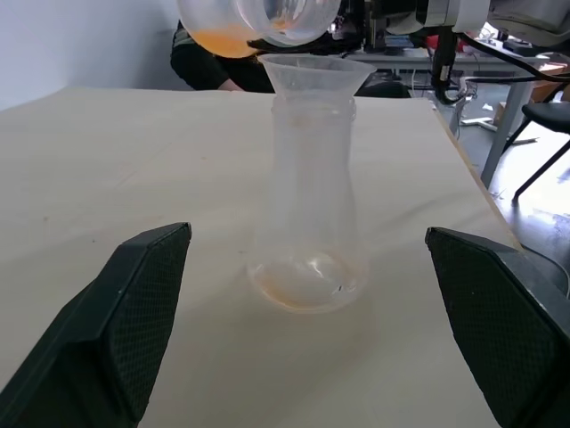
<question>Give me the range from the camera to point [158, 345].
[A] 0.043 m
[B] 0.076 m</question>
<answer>[B]</answer>
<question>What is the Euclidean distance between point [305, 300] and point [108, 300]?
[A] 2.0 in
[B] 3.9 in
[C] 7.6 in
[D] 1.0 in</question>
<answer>[C]</answer>
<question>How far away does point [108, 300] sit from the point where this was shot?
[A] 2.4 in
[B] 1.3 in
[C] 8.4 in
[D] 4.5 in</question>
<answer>[A]</answer>
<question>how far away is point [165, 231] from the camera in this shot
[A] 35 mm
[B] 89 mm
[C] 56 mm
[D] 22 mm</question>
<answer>[B]</answer>
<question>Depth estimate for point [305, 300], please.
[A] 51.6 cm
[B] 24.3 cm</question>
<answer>[B]</answer>
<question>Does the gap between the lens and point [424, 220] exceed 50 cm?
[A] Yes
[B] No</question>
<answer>[B]</answer>
